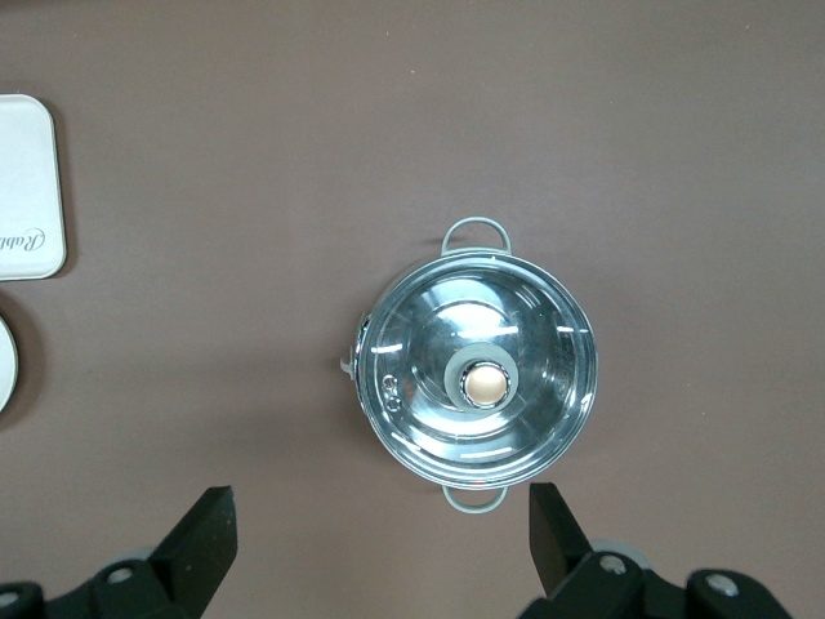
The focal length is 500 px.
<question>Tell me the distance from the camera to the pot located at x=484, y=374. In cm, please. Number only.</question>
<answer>45.2</answer>
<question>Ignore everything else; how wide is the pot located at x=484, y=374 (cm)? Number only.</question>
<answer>24.2</answer>
